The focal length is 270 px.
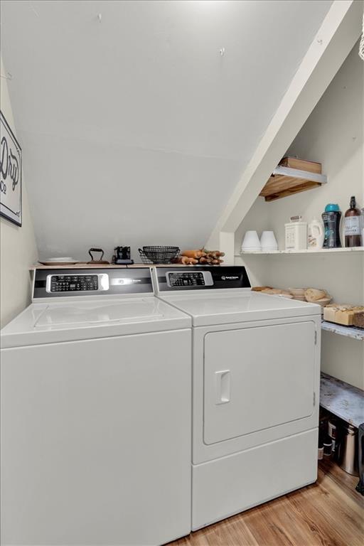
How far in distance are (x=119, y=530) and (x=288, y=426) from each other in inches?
37.9

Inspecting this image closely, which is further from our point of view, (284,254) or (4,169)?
(284,254)

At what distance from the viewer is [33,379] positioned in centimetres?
102

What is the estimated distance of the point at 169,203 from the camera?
7.13 ft

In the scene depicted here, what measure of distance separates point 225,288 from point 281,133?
113cm

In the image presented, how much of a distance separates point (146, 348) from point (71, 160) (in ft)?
4.15

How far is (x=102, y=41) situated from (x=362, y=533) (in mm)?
2662

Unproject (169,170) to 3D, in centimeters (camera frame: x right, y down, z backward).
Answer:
(-9, -73, -195)

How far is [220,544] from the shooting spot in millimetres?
1292

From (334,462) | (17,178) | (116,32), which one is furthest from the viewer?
(334,462)

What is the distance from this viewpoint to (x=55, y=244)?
2123 mm

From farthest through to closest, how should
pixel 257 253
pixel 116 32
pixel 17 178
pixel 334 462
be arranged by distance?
pixel 257 253 > pixel 334 462 > pixel 17 178 > pixel 116 32

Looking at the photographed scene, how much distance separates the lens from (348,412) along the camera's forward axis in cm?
173

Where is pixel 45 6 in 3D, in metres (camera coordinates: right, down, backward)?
(-0.57, -1.12, -1.15)

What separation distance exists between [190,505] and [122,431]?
56cm

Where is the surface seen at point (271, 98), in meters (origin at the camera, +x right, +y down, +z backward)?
(0.56, -1.09, -1.71)

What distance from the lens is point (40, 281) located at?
1.70 m

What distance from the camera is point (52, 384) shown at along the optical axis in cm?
105

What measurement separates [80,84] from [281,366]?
180 centimetres

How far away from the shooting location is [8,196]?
1331mm

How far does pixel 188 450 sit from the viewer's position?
1297 mm

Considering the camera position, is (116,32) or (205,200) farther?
(205,200)
